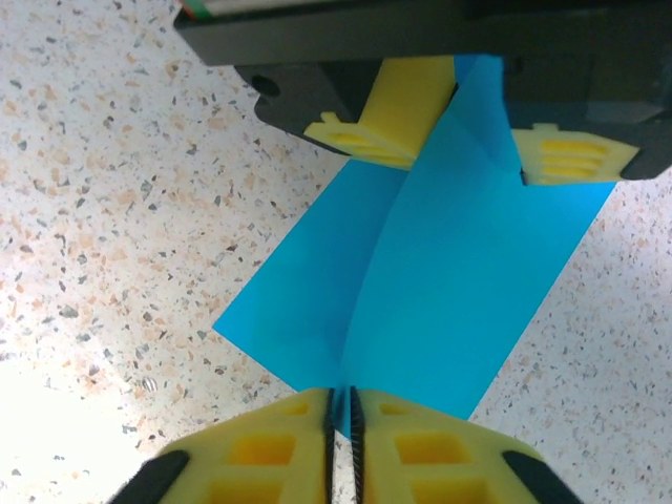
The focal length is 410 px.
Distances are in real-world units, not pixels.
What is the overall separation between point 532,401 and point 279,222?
122mm

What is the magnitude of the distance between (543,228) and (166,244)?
137mm

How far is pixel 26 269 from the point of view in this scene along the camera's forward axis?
11.3 centimetres

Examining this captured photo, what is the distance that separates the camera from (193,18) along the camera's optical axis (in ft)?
0.207

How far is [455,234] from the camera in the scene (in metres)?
0.143

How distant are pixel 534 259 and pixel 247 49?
0.449ft

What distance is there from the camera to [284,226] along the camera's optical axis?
135 millimetres

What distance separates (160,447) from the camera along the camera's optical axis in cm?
12.1

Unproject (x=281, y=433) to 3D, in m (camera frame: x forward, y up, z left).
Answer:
(0.070, -0.030, 0.010)

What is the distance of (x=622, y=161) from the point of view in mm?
77

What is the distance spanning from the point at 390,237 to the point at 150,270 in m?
0.076

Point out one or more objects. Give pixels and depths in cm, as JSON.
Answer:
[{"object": "paper", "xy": [420, 285], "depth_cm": 14.0}]

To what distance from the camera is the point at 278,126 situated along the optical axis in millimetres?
95

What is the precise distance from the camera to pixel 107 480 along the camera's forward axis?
0.117 meters

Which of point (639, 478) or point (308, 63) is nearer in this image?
point (308, 63)

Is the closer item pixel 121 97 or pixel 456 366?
pixel 121 97

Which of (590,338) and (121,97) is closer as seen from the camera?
(121,97)

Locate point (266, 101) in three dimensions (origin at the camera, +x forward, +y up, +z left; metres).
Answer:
(0.087, 0.033, 0.015)
